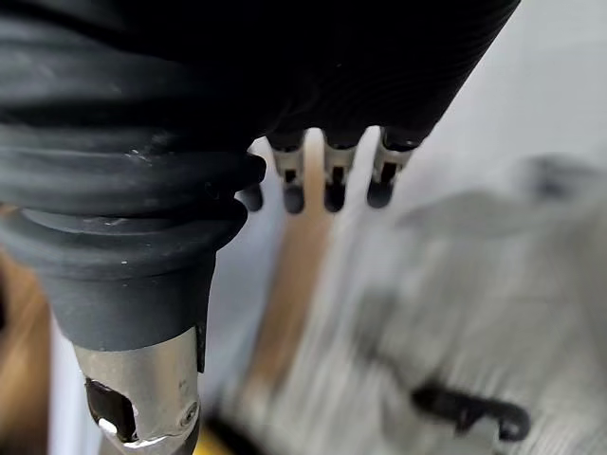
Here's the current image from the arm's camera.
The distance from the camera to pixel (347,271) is 62.5 cm.
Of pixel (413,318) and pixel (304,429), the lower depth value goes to pixel (413,318).
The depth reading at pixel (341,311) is 63.3 cm.
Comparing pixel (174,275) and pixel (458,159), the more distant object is pixel (458,159).
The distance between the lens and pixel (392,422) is 57.8 cm.
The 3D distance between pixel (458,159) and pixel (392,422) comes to 52.6 cm.
